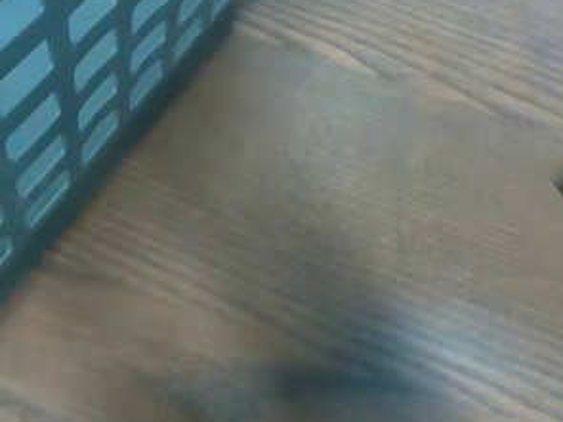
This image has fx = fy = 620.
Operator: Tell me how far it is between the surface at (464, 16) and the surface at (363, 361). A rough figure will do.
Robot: 255 millimeters
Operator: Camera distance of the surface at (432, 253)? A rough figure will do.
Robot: 311 millimeters
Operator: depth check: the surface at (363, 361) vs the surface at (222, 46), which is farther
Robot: The surface at (222, 46)
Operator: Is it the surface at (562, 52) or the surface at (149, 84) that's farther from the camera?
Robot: The surface at (562, 52)
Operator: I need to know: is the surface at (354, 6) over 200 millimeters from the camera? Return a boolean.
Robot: True
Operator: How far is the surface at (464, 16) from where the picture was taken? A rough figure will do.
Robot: 416 millimeters
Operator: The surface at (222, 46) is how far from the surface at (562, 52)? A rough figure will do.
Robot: 220 millimeters
